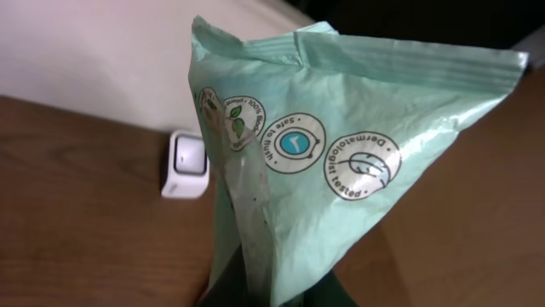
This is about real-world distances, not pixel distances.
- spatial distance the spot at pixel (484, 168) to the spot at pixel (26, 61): 43 in
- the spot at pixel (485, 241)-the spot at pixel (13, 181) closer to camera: the spot at pixel (13, 181)
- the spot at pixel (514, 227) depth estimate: 29 in
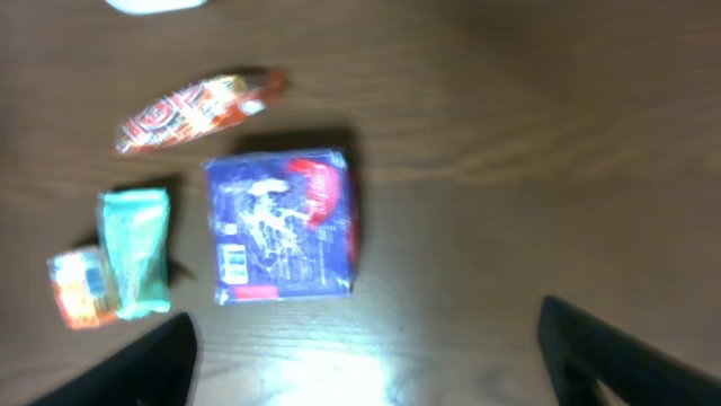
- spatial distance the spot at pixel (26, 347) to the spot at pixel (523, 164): 22 in
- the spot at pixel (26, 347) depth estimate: 15 in
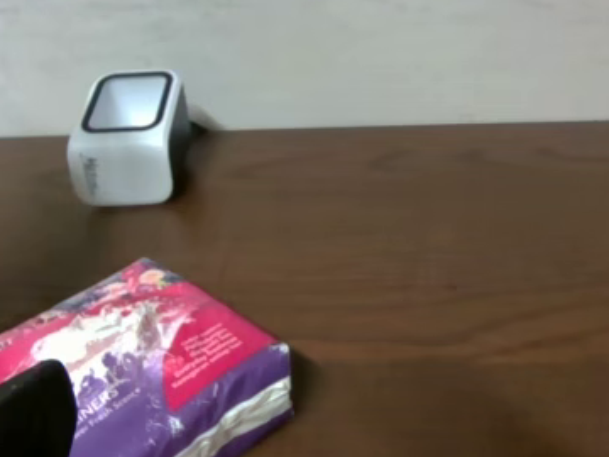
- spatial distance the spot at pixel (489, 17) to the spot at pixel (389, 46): 4 in
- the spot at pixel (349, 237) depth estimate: 17 in
